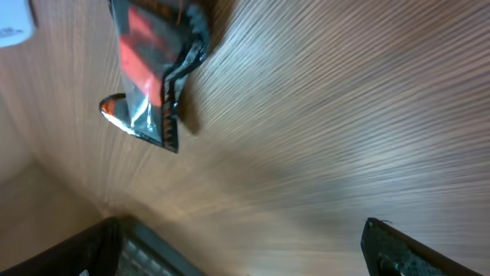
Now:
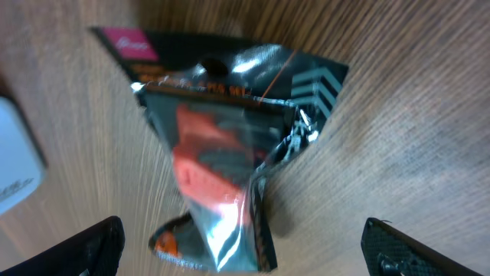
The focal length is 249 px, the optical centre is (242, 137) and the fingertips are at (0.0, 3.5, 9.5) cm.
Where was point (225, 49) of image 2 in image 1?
out of view
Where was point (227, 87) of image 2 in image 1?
[159, 5]
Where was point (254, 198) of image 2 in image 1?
[167, 89]
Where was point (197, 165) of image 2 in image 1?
[133, 52]
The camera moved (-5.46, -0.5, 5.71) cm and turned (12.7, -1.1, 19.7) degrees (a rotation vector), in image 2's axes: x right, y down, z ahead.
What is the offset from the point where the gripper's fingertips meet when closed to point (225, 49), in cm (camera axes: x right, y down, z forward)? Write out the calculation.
In image 1: out of view, so can't triangulate
Estimated depth ≈ 7.7 cm
Right of the camera = (x − centre x) × depth ÷ focal length = (225 − 242) × 7.7 ÷ 249 = -0.5 cm
Down from the camera = (y − centre y) × depth ÷ focal length = (49 − 137) × 7.7 ÷ 249 = -2.7 cm
Offset = (right, down, depth) − fingertips = (-0.5, -2.7, 7.7) − (0.0, 3.5, 9.5) = (-0.5, -6.2, -1.8) cm
Between the fingers? no
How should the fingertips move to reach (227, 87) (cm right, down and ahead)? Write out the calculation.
In image 1: (159, 5)
Lens distortion: small
Without the rotation = (159, 5) rotated by (-12.7, 1.1, -19.7) degrees = (142, 100)
Disparity in x = 142 − 227 = -85 px
Pixels from centre = 142 − 242 = -100 px
Depth = (focal length × move right − pixels from centre × move ahead) ÷ disparity = (249 × (-5.46) − (-100) × 5.71) ÷ (-85) = (-1359.54 − (-571)) ÷ (-85) = -788.54 ÷ (-85) = 9.3 cm
Right of the camera = (x − centre x) × depth ÷ focal length = (227 − 242) × 9.3 ÷ 249 = -0.6 cm
Down from the camera = (y − centre y) × depth ÷ focal length = (87 − 137) × 9.3 ÷ 249 = -1.9 cm
Offset = (right, down, depth) − fingertips = (-0.6, -1.9, 9.3) − (0.0, 3.5, 9.5) = (-0.6, -5.4, -0.2) cm
Between the fingers? no
